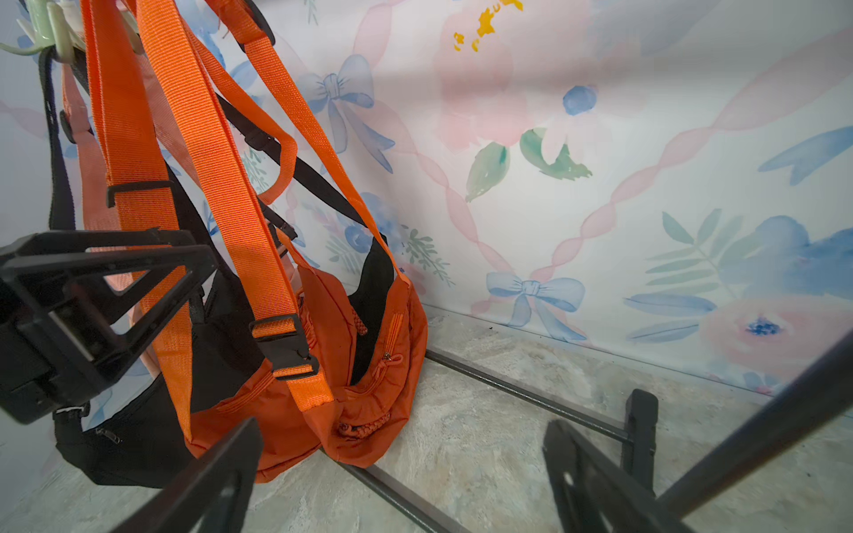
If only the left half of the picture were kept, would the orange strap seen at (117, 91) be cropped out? No
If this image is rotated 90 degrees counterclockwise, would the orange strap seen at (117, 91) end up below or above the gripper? Below
